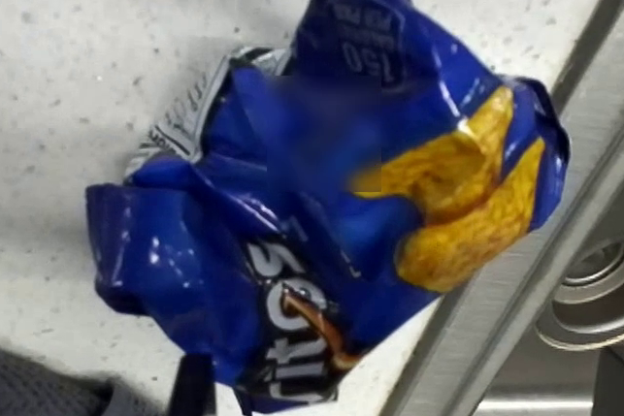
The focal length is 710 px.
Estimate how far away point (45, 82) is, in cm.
18.6
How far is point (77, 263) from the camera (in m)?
0.230
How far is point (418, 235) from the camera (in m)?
0.145
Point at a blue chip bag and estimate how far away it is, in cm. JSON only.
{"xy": [349, 164], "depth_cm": 14.3}
